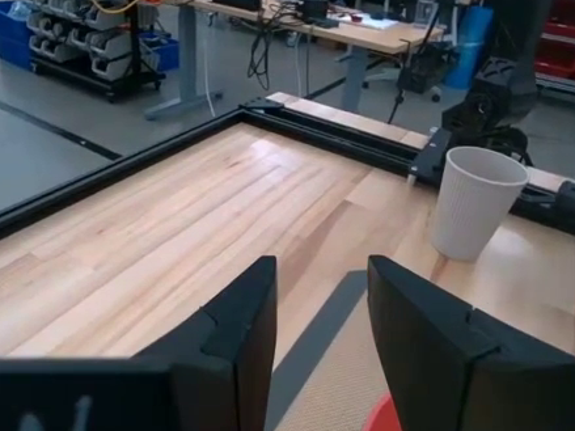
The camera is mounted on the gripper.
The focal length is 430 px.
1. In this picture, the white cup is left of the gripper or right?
Right
